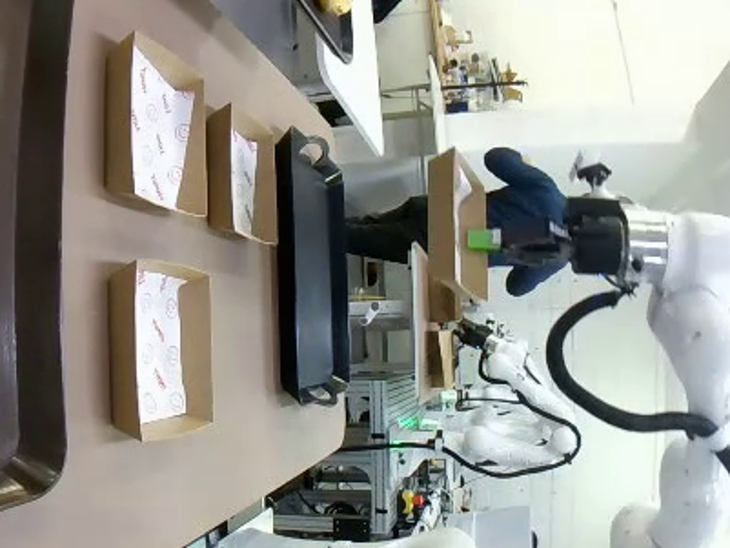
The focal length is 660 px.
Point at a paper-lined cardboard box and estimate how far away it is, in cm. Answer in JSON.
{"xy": [142, 392], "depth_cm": 55.6}
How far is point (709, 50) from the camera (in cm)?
339.2
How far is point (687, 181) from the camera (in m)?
3.504
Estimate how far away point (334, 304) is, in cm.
108.9
